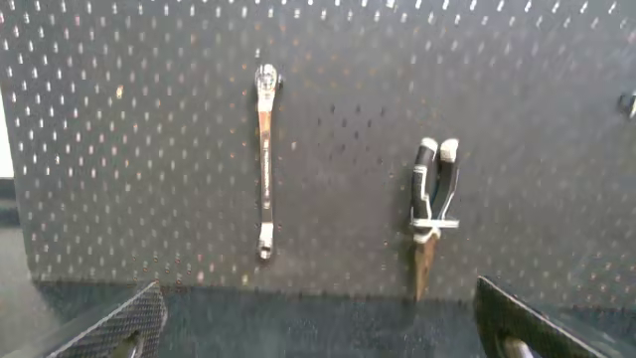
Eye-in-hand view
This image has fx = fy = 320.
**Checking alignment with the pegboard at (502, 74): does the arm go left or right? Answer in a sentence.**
The pegboard at (502, 74) lies to the gripper's right.

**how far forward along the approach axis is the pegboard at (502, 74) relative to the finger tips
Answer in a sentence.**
Projected onto the approach axis, the distance from the fingertips to the pegboard at (502, 74) comes to 27.0 cm.

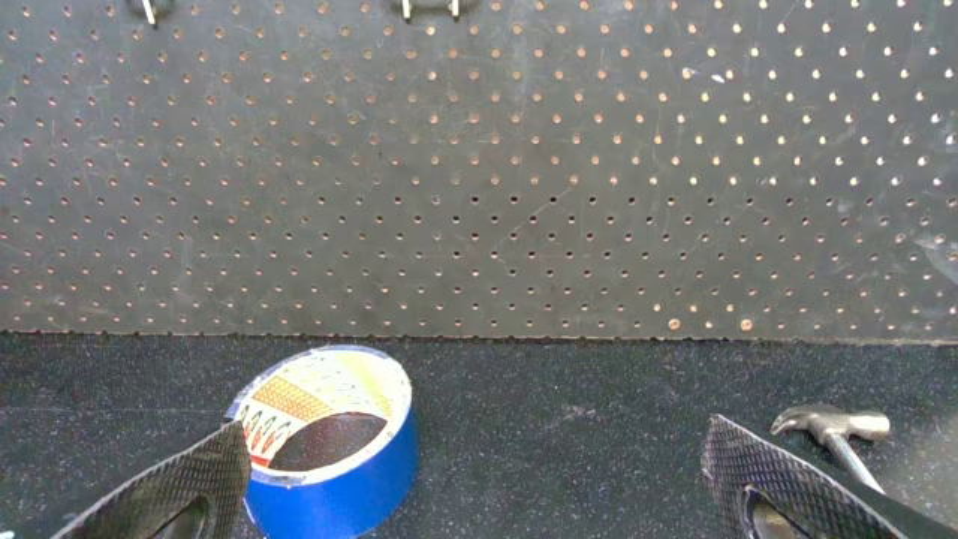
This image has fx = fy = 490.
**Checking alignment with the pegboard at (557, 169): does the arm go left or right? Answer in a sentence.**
The pegboard at (557, 169) lies to the gripper's right.

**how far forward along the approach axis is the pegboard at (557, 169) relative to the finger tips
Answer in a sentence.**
Projected onto the approach axis, the distance from the fingertips to the pegboard at (557, 169) comes to 23.6 cm.

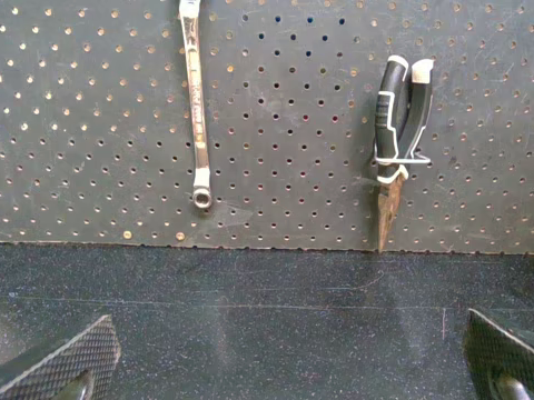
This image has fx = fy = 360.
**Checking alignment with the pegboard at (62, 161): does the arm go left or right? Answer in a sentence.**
The pegboard at (62, 161) lies to the gripper's left.

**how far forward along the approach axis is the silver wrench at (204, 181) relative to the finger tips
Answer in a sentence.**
Projected onto the approach axis, the distance from the fingertips to the silver wrench at (204, 181) comes to 22.1 cm.

